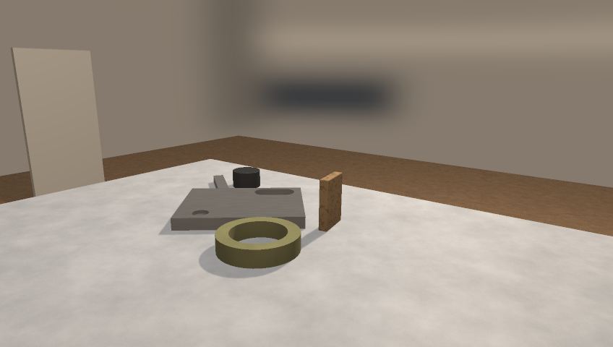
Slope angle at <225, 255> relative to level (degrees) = 90°
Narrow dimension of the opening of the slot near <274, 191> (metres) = 0.036 m
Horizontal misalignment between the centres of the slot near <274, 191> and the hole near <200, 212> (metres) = 0.150 m
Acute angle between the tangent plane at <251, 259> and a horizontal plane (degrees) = 90°
